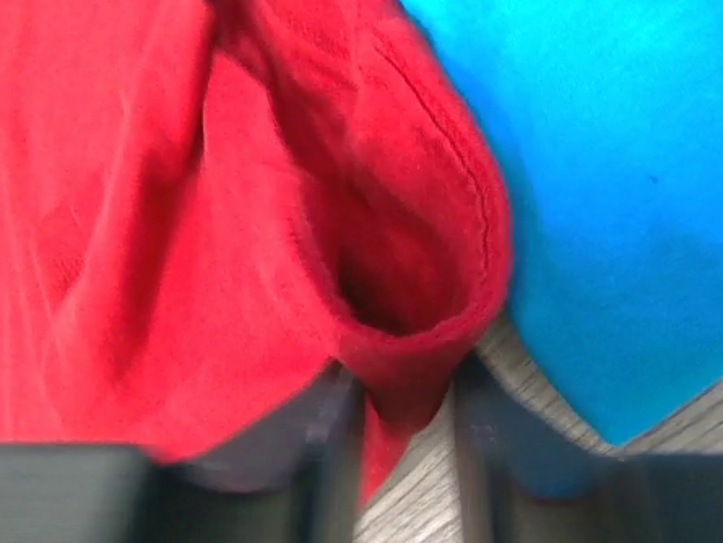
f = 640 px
the surface at (137,173) farther than the surface at (676,230) by (m): 0.113
distance from the surface at (137,173) to the surface at (421,278) (m): 0.118
Distance (the surface at (387,93), the surface at (108,264)) (m): 0.131
camera proximity the surface at (12,223) vs the surface at (108,264): surface at (108,264)
